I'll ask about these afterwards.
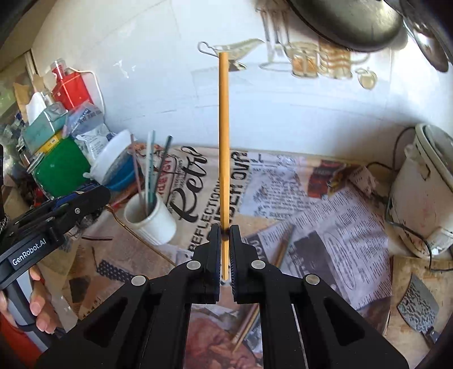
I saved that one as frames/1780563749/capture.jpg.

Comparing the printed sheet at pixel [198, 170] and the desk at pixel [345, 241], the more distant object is the printed sheet.
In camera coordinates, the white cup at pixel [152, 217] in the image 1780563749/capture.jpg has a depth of 30 cm.
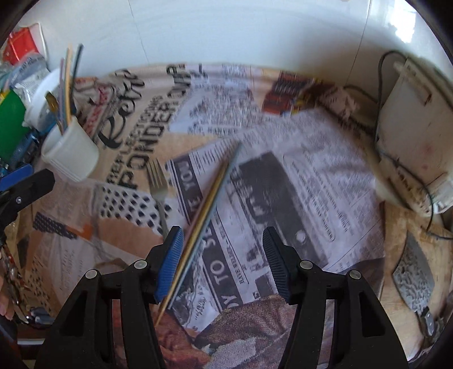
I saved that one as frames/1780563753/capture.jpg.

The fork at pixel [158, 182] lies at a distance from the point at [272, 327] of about 24 cm.
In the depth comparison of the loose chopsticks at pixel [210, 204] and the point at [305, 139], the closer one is the loose chopsticks at pixel [210, 204].
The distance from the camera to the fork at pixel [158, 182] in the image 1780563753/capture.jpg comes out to 23 cm.
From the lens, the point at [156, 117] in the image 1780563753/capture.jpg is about 29 cm away.
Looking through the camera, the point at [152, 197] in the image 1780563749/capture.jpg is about 33 cm away.
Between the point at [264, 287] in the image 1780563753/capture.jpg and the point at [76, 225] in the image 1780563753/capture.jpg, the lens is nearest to the point at [264, 287] in the image 1780563753/capture.jpg.
